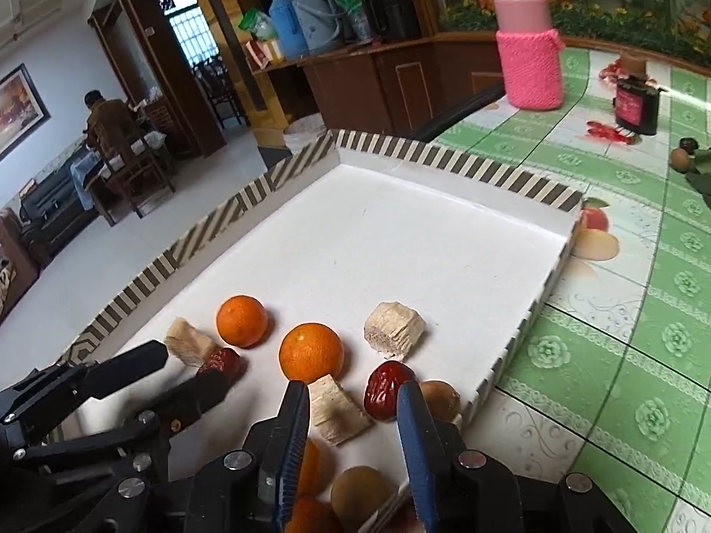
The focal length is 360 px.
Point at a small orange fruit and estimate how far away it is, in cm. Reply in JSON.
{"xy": [243, 320], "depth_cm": 19.5}
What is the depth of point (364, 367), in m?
0.179
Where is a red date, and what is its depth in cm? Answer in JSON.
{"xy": [387, 378], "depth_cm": 15.4}
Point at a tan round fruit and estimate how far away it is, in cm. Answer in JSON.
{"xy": [361, 490], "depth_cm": 12.2}
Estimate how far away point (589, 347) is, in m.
0.153
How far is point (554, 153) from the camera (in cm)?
27.6
